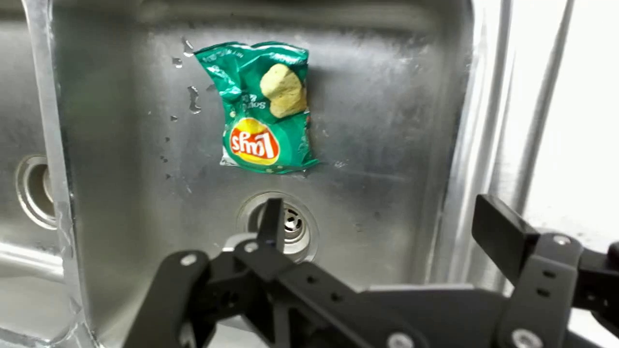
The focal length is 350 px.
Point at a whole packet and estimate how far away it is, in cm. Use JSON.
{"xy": [258, 71], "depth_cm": 33.6}
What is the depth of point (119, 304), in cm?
46.4
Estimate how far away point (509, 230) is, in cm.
13.0
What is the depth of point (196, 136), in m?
0.445
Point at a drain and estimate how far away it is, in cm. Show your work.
Pixel: (33, 182)
Endpoints: (29, 156), (38, 224)
Size in the image = sqrt((38 - 29)^2 + (224 - 156)^2) = 69 px
Physical size: about 11.0 cm
Distance from the camera = focal length * physical size / size in the image = 350 * 11.0 / 69 = 55.8 cm
